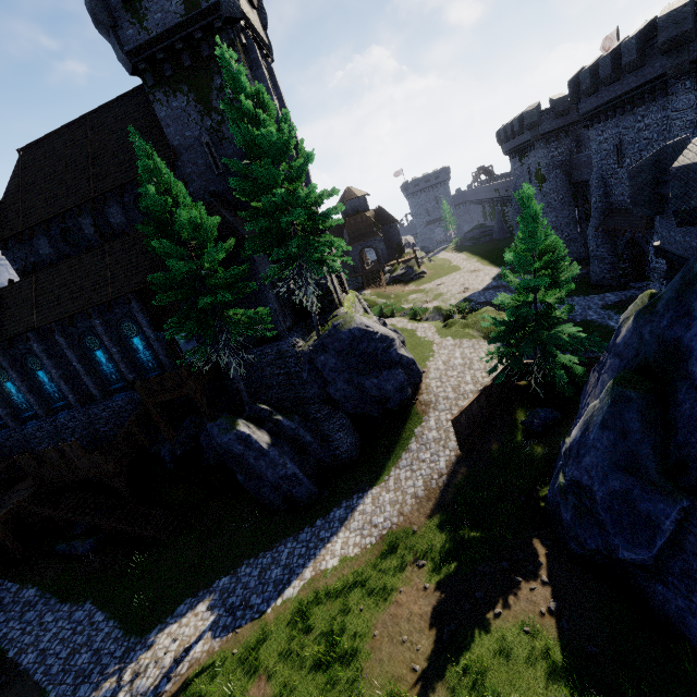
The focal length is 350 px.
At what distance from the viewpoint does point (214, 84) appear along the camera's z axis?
19.3m

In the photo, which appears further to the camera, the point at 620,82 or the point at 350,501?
the point at 620,82

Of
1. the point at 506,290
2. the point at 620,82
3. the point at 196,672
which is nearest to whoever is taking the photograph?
the point at 196,672

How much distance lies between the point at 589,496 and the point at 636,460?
2029 mm

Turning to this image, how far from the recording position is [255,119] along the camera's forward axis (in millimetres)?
14500

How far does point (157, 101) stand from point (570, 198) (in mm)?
41222

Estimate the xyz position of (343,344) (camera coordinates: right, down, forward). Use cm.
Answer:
(-25, -20, 1812)

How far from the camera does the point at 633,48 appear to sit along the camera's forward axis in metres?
21.2

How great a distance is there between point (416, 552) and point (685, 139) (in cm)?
1812

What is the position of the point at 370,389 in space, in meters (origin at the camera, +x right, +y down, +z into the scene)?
(1.25, 2.28, 19.48)

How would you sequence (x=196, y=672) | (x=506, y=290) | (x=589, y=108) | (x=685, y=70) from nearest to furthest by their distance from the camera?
(x=196, y=672) → (x=685, y=70) → (x=589, y=108) → (x=506, y=290)

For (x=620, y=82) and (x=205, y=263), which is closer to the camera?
(x=205, y=263)

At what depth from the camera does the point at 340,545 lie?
53.2ft

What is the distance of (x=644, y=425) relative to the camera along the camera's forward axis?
33.5 ft

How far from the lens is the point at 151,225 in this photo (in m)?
15.8

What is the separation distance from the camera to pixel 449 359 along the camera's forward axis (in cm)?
2369

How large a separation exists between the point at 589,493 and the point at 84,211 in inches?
1193

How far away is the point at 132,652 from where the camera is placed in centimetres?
1484

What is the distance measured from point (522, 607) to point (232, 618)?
37.7 ft

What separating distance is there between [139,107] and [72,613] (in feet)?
93.9

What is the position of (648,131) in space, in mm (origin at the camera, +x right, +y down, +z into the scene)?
(19936, -14436, 23156)

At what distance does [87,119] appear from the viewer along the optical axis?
23031mm

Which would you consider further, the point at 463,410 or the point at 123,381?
the point at 123,381
